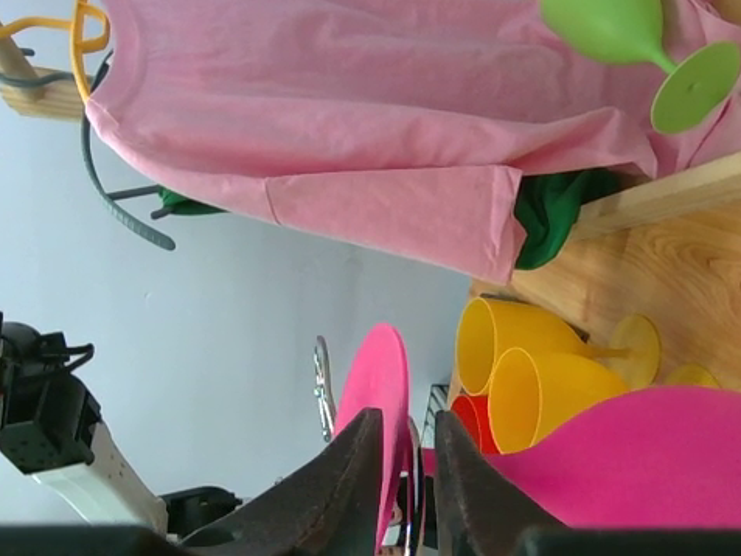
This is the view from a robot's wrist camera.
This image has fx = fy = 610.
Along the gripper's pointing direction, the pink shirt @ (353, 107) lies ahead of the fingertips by 33.9 centimeters.
